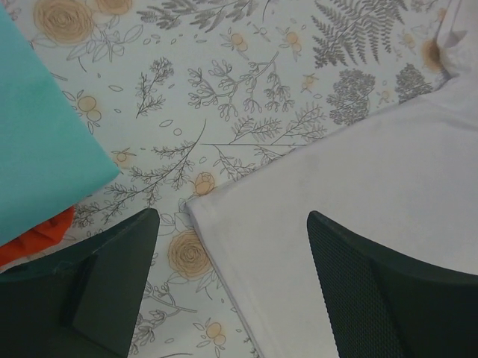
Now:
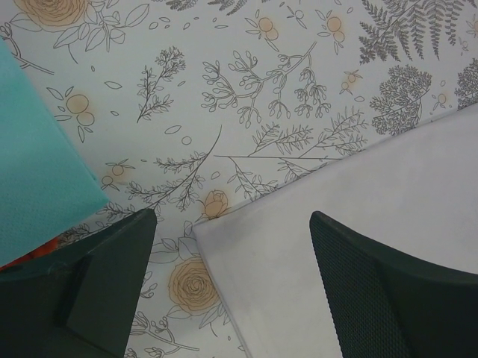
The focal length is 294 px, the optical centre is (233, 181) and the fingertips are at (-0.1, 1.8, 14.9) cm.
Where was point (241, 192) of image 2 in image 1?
[225, 173]
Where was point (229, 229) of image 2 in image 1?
[217, 204]
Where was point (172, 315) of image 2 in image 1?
[172, 280]
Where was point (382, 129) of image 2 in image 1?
[338, 120]
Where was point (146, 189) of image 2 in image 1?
[145, 172]
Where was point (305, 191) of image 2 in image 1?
[279, 172]
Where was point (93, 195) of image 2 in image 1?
[108, 168]
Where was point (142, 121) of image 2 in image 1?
[140, 116]
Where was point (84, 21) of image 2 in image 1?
[91, 38]
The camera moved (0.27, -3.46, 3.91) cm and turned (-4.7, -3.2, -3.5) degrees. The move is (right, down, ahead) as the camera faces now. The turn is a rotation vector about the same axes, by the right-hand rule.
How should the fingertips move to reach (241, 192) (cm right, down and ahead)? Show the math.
Same point in image 1: (225, 173)
Lens distortion: small
Without the rotation = (225, 173) rotated by (4.7, 3.2, 3.5) degrees = (243, 149)
Parallax in y = 149 - 192 = -43 px
Pixels from centre = 149 - 181 = -32 px
Depth = (focal length * move down - pixels from centre * move ahead) / parallax = (294 * (-3.46) - (-32) * 3.91) / (-43) = (-1017.24 - (-125.12)) / (-43) = -892.12 / (-43) = 20.7 cm
Right of the camera = (x - centre x) * depth / focal length = (241 - 233) * 20.7 / 294 = 0.6 cm
Down from the camera = (y - centre y) * depth / focal length = (192 - 181) * 20.7 / 294 = 0.8 cm
From the fingertips = (right, down, depth) - fingertips = (0.6, 0.8, 20.7) - (-0.1, 1.8, 14.9) = (0.7, -1.0, 5.8) cm
Between the fingers? no
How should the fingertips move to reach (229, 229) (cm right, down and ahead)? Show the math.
Same point in image 1: (217, 204)
Lens distortion: small
Without the rotation = (217, 204) rotated by (4.7, 3.2, 3.5) degrees = (233, 179)
Parallax in y = 179 - 229 = -50 px
Pixels from centre = 179 - 181 = -2 px
Depth = (focal length * move down - pixels from centre * move ahead) / parallax = (294 * (-3.46) - (-2) * 3.91) / (-50) = (-1017.24 - (-7.82)) / (-50) = -1009.42 / (-50) = 20.2 cm
Right of the camera = (x - centre x) * depth / focal length = (229 - 233) * 20.2 / 294 = -0.3 cm
Down from the camera = (y - centre y) * depth / focal length = (229 - 181) * 20.2 / 294 = 3.3 cm
From the fingertips = (right, down, depth) - fingertips = (-0.3, 3.3, 20.2) - (-0.1, 1.8, 14.9) = (-0.2, 1.5, 5.3) cm
Between the fingers? no
